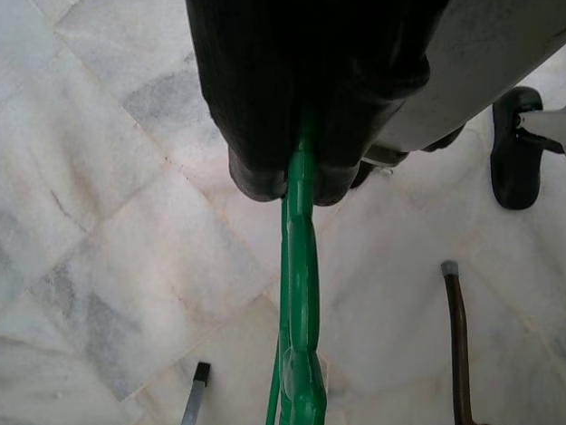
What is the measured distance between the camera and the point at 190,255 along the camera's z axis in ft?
2.038

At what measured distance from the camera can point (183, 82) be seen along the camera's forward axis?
62.1 centimetres

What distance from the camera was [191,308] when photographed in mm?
620

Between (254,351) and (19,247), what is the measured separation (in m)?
0.458

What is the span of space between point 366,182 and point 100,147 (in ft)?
1.516

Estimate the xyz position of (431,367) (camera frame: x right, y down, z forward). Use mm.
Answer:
(242, 253, 582)

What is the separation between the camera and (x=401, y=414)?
23.02 inches

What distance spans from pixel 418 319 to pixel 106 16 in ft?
2.420

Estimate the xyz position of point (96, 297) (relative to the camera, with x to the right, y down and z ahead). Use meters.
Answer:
(-0.329, 0.151, 0.634)

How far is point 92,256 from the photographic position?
635mm

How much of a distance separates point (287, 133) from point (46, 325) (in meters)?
0.745

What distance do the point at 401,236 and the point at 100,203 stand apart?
0.518 m

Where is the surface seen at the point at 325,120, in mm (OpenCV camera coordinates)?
(8, -16, 65)

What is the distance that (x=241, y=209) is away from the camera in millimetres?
614

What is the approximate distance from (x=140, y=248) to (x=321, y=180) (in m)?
0.611

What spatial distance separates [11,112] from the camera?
2.120ft

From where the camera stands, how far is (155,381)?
2.050ft

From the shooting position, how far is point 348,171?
0.252 ft
